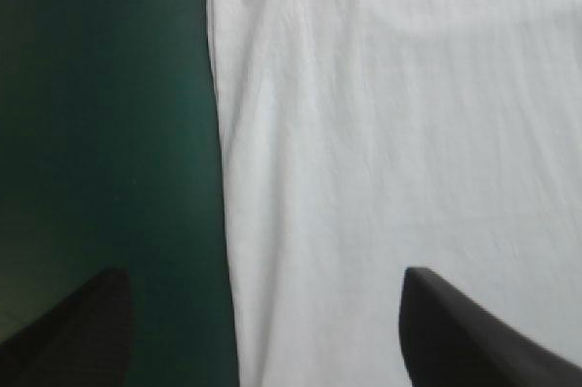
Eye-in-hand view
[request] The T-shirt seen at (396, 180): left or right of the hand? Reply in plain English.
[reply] To grasp the T-shirt seen at (396, 180), the jaws have to slide right.
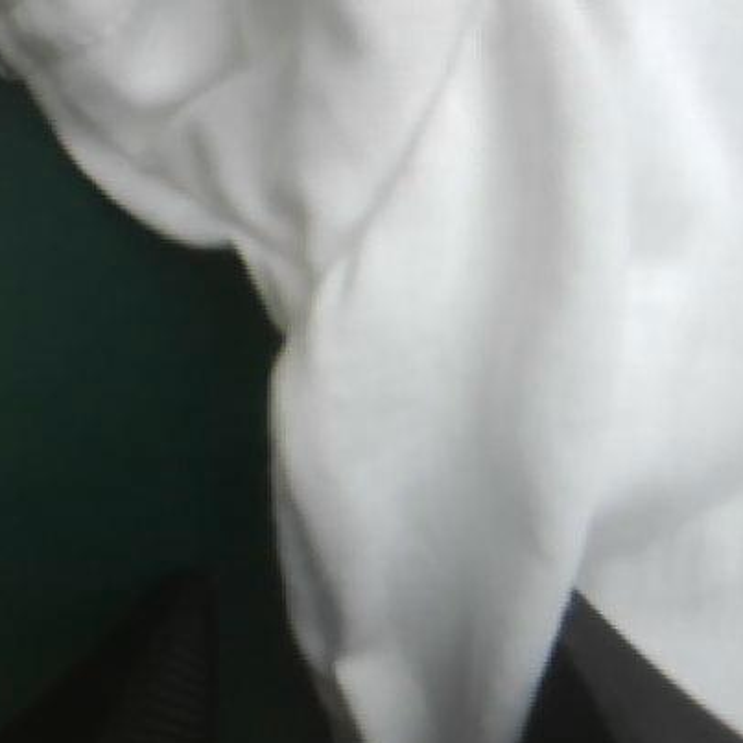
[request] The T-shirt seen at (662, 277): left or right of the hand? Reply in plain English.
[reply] To grasp the T-shirt seen at (662, 277), the jaws have to slide right.
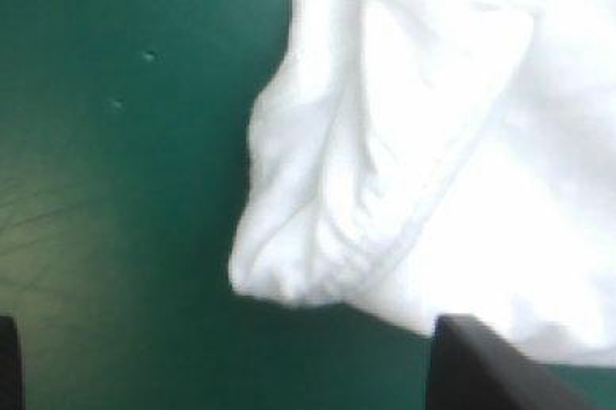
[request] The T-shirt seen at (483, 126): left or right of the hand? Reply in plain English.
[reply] To grasp the T-shirt seen at (483, 126), the jaws have to slide right.
